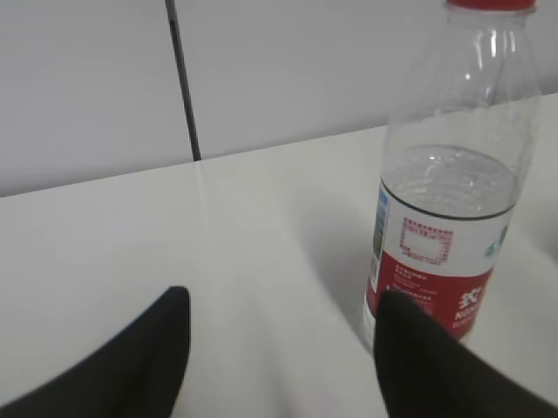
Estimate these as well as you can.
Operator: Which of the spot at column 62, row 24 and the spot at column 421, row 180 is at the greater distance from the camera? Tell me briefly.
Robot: That would be the spot at column 62, row 24.
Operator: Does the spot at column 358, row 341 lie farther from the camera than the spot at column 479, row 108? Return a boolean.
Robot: True
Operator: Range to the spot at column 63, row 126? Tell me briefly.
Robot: About 40.4 centimeters.
